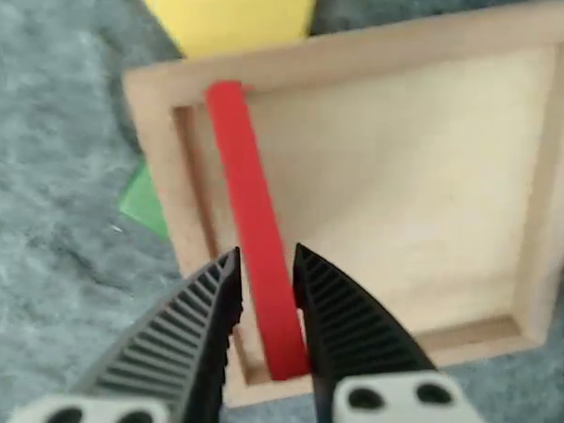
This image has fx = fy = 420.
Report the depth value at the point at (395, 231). 0.138 m
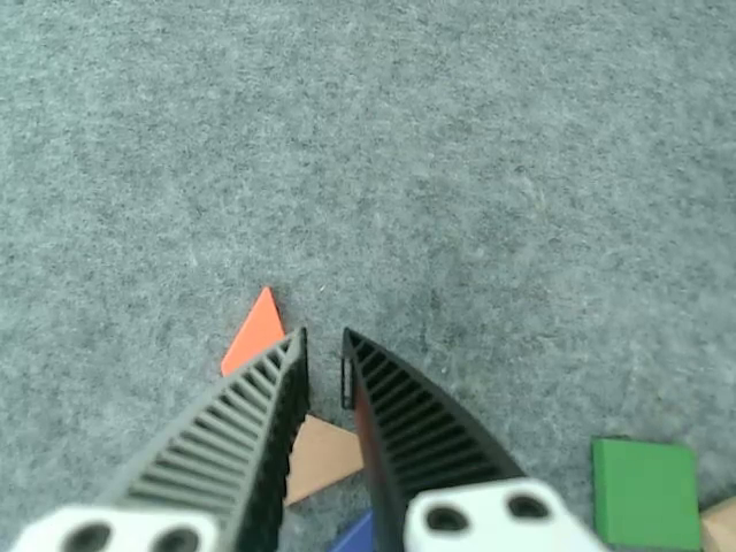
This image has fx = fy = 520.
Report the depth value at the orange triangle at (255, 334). 0.188 m
